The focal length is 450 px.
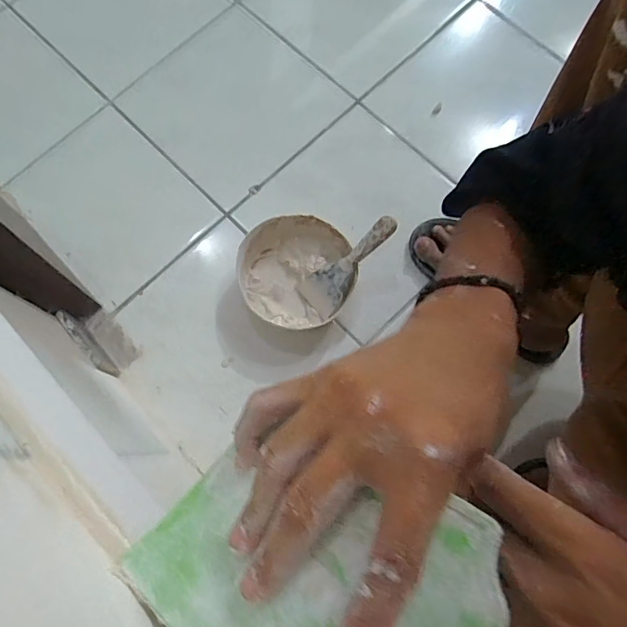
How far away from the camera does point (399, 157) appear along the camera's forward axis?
79.2 centimetres

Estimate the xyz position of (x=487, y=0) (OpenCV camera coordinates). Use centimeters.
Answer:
(30.1, -55.2, 90.3)

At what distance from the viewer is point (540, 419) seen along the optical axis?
66.9 cm

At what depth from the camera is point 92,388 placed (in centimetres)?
46.4

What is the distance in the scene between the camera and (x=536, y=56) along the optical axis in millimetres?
860

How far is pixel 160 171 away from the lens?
0.742 metres

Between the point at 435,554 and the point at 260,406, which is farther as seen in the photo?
the point at 260,406

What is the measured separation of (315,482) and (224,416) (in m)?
0.472

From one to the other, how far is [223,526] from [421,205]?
2.091ft

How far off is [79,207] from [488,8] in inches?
30.86

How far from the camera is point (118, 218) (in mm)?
727

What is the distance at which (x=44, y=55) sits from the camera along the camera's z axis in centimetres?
80.3

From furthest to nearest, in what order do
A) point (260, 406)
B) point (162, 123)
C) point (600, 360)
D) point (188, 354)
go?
1. point (162, 123)
2. point (188, 354)
3. point (600, 360)
4. point (260, 406)

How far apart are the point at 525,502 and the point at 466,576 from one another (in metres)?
0.058

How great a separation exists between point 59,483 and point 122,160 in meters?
0.642

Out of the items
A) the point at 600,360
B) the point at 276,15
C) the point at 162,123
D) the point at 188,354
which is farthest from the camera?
the point at 276,15

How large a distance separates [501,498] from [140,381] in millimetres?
550

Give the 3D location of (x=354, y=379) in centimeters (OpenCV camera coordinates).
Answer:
(1.7, 2.9, 19.7)

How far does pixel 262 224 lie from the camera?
0.691 metres

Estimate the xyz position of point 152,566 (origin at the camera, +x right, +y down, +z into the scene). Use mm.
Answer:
(-84, 132, 219)

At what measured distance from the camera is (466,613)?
6.44 inches

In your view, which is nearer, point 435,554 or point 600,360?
point 435,554

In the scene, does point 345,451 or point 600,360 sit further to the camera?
point 600,360
